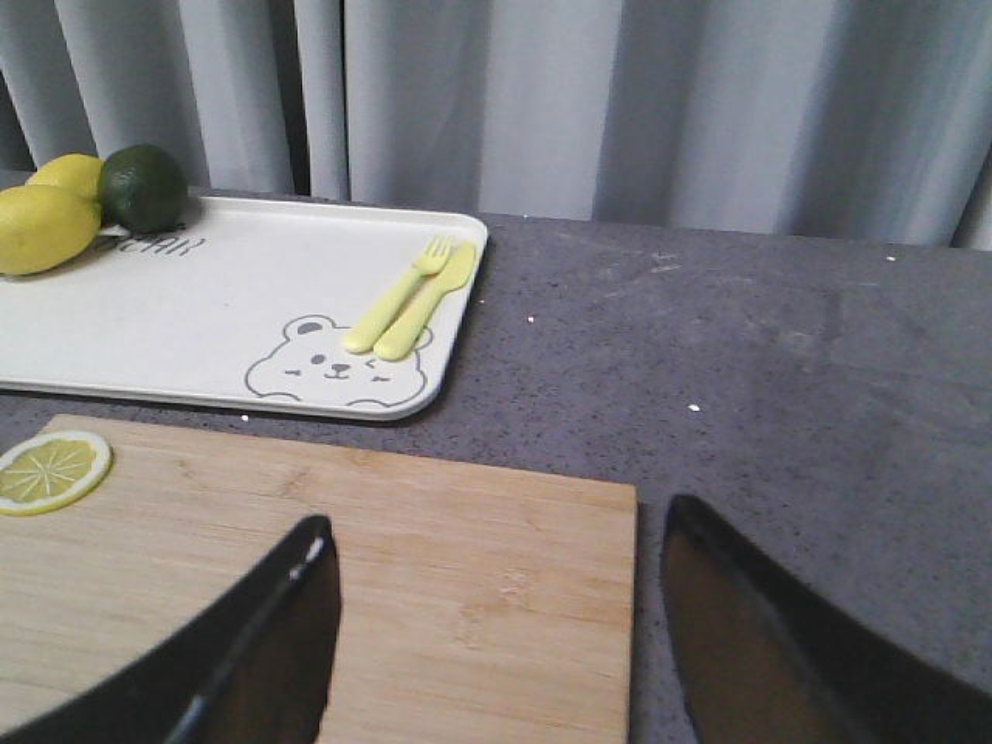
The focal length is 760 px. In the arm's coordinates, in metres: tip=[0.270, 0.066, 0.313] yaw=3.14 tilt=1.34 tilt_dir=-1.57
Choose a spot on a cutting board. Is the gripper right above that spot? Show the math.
Cutting board: at (487, 577)
Spot straight below the gripper: below the image
Gap right in the image ≈ -0.011 m
Gap up in the image ≈ 0.152 m
Image right, in the arm's axes = (cos(yaw), sin(yaw)) = (cos(3.14), sin(3.14)) = (-1.000, 0.002)
Image up, in the arm's axes = (-sin(yaw), cos(yaw)) = (-0.002, -1.000)
Move = gap right × image right + gap up × image up = -0.011 × (-1.000, 0.002) + 0.152 × (-0.002, -1.000) = (0.011, -0.152) m
New position = tip + move = (0.270, 0.066) + (0.011, -0.152) = (0.281, -0.086) m
Length of the move = √(0.011² + (-0.152)²) = 0.152 m
Lined up (within 0.02 m)? 0.152 ≥ 0.02, so no
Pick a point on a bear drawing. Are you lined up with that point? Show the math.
Bear drawing: at (312, 371)
Spot straight below the gripper: below the image
Gap right in the image ≈ -0.124 m
Gap up in the image ≈ 0.323 m
Image right, in the arm's axes = (cos(yaw), sin(yaw)) = (cos(3.14), sin(3.14)) = (-1.000, 0.002)
Image up, in the arm's axes = (-sin(yaw), cos(yaw)) = (-0.002, -1.000)
Move = gap right × image right + gap up × image up = -0.124 × (-1.000, 0.002) + 0.323 × (-0.002, -1.000) = (0.123, -0.323) m
New position = tip + move = (0.270, 0.066) + (0.123, -0.323) = (0.393, -0.257) m
Length of the move = √(0.123² + (-0.323)²) = 0.346 m
Lined up (within 0.02 m)? 0.346 ≥ 0.02, so no
